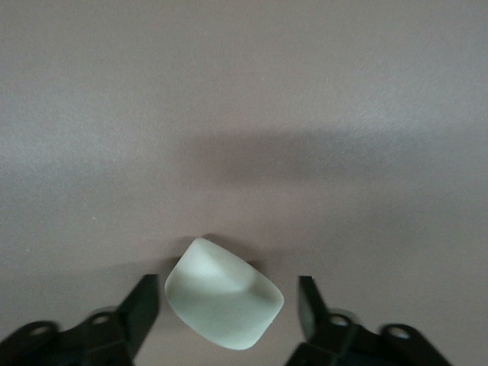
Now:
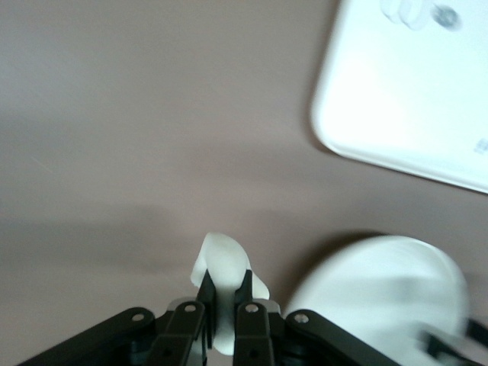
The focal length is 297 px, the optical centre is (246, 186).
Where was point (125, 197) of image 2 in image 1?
[420, 302]
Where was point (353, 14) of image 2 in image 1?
out of view
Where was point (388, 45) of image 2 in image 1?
out of view
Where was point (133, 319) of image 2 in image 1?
on the gripper
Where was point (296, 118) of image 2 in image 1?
out of view
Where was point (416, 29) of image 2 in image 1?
out of view
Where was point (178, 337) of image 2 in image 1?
on the gripper
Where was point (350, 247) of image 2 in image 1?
out of view
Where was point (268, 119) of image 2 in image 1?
out of view
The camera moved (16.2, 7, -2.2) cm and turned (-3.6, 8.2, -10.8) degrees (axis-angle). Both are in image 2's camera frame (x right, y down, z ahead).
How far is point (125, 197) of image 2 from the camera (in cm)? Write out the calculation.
Match in image 1: (420, 302)
Lens distortion: small
With the camera's turn undone = (420, 302) rotated by (3.6, -8.2, 10.8) degrees = (344, 298)
Parallax in x = 344 - 125 = 219 px
Pixels from centre = 344 - 246 = 98 px
Depth = (focal length × move right - pixels from centre × move ahead) / parallax = (297 × 16.2 - 98 × (-2.2)) / 219 = (4811.4 - (-215.6)) / 219 = 5027 / 219 = 23.0 cm
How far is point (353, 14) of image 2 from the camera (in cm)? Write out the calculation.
Match in image 1: out of view, so can't triangulate
Estimated depth ≈ 23.7 cm
